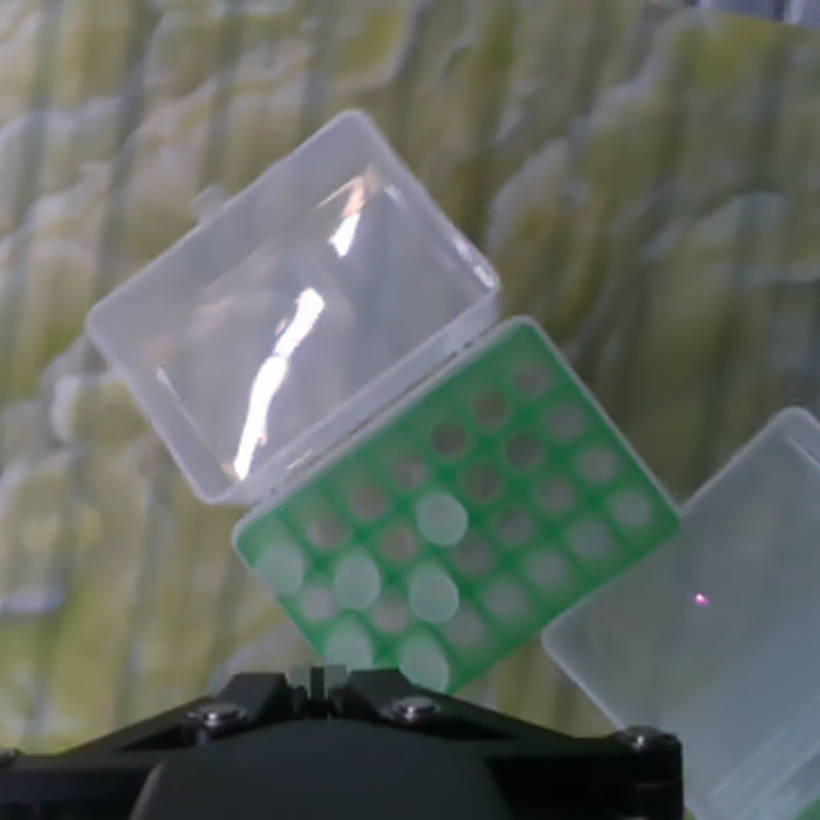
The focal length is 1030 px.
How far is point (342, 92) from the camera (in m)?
0.456
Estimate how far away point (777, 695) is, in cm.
46.5
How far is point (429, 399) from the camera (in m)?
0.330
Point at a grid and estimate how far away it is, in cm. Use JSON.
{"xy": [490, 509], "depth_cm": 33.1}
